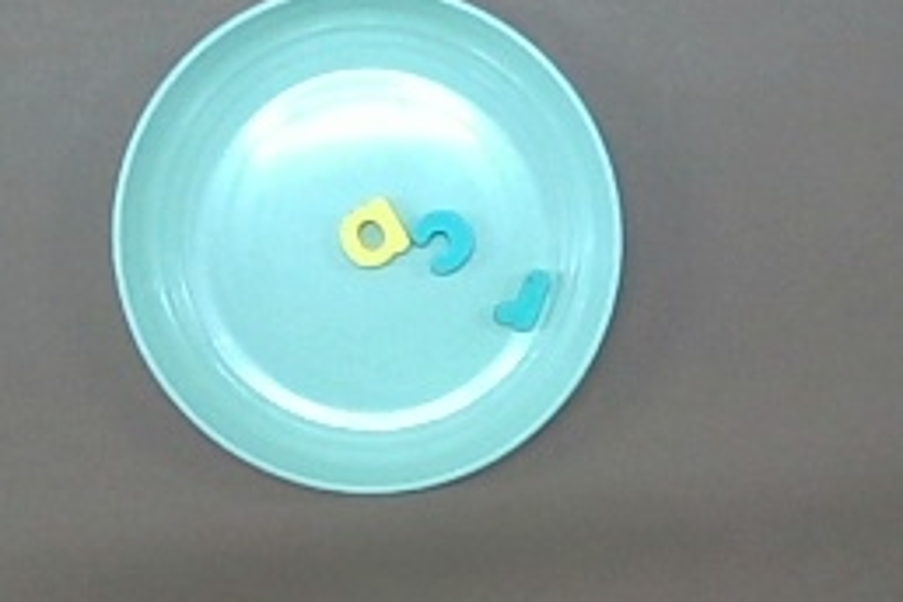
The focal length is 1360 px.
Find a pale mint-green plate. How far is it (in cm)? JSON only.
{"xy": [341, 372], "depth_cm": 55.4}
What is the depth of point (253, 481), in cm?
56.7
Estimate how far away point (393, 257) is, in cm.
54.4
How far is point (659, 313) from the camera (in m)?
0.562
